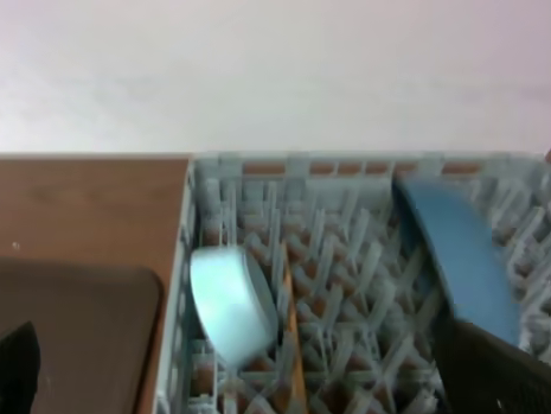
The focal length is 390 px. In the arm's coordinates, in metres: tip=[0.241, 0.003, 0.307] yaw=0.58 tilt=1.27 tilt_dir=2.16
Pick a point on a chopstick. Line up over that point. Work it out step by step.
Chopstick: at (298, 369)
Where the gripper would land: below the picture
Gap right in the picture ≈ 0.011 m
Gap up in the picture ≈ -0.013 m (measured parallel to the ground, though from here the point appears above the landing spot)
Picture right, in the arm's axes = (cos(yaw), sin(yaw)) = (cos(0.58), sin(0.58)) = (0.836, 0.548)
Picture up, in the arm's axes = (-sin(yaw), cos(yaw)) = (-0.548, 0.836)
Move = gap right × picture right + gap up × picture up = 0.011 × (0.836, 0.548) + (-0.013) × (-0.548, 0.836) = (0.016, -0.005) m
Goal = tip + move = (0.241, 0.003) + (0.016, -0.005) = (0.257, -0.002) m
Length of the move = √(0.016² + (-0.005)²) = 0.017 m
Lined up to begin with (within 0.02 m)? 0.017 < 0.02, so yes
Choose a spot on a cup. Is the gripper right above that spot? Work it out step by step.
Cup: at (235, 301)
Where the gripper would land: below the picture
Gap right in the picture ≈ -0.011 m
Gap up in the picture ≈ 0.151 m
Picture right, in the arm's axes = (cos(yaw), sin(yaw)) = (cos(0.58), sin(0.58)) = (0.836, 0.548)
Picture up, in the arm's axes = (-sin(yaw), cos(yaw)) = (-0.548, 0.836)
Move = gap right × picture right + gap up × picture up = -0.011 × (0.836, 0.548) + 0.151 × (-0.548, 0.836) = (-0.092, 0.120) m
Goal = tip + move = (0.241, 0.003) + (-0.092, 0.120) = (0.149, 0.123) m
Length of the move = √((-0.092)² + 0.120²) = 0.151 m
Lined up (within 0.02 m)? 0.151 ≥ 0.02, so no
